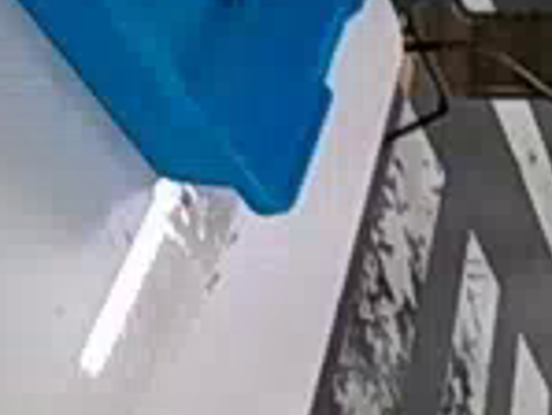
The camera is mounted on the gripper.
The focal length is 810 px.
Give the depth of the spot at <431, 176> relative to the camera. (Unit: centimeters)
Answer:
307.3 centimeters
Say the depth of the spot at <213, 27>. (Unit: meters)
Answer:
0.528 meters
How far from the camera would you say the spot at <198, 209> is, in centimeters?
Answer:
49.2 centimeters
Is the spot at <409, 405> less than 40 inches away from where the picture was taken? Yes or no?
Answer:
No
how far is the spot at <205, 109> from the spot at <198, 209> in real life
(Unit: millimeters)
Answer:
61 millimeters
